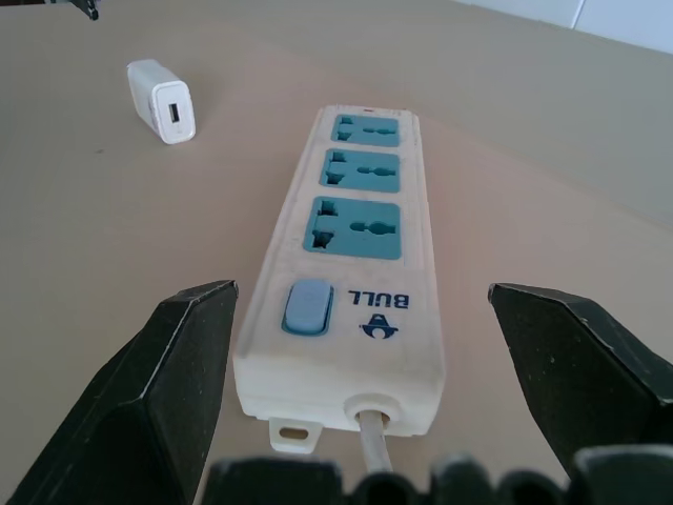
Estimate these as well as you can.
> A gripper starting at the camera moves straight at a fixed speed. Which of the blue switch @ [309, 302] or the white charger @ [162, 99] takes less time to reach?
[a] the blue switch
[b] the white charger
[a] the blue switch
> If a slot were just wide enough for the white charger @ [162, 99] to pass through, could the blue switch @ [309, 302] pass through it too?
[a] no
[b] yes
[b] yes
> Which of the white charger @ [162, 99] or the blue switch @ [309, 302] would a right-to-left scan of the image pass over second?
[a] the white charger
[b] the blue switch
[a] the white charger
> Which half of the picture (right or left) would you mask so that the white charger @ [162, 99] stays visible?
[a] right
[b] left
[a] right
